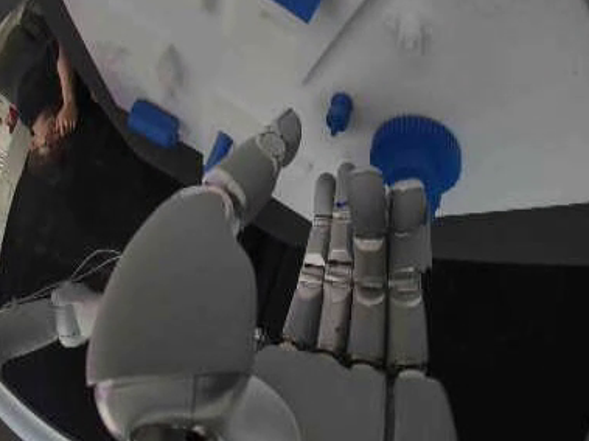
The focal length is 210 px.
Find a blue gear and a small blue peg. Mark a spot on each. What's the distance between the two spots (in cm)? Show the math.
Blue gear: pixel (411, 154), depth ≈ 10.7 cm
Small blue peg: pixel (341, 111), depth ≈ 11.4 cm
Difference across the image ≈ 4.6 cm
Depth difference = 11.4 - 10.7 = 0.7 cm
Distance = √(difference across the image² + depth difference²) = √(4.6² + 0.7²) = 4.7 cm
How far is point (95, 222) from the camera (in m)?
1.020
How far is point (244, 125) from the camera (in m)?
0.185
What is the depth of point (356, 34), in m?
0.081
